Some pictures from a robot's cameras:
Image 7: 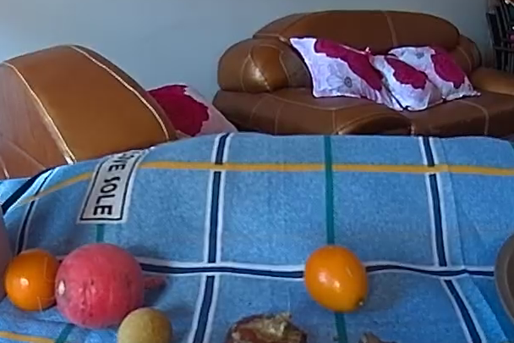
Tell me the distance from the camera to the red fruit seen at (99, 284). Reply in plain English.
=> The red fruit seen at (99, 284) sits about 27.6 cm away.
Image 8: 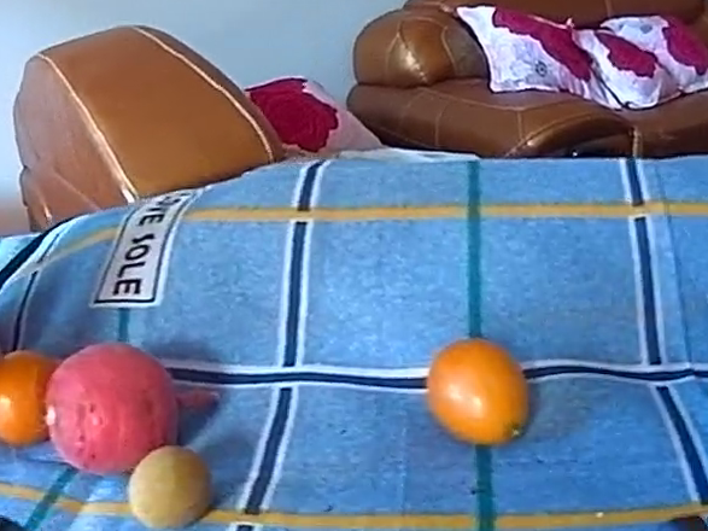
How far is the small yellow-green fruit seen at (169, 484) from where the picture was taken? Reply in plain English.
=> Looks like 23.0 cm.
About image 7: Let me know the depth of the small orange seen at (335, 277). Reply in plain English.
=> It's roughly 28.1 cm from the lens.
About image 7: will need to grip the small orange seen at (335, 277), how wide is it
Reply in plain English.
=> roughly 4.1 cm
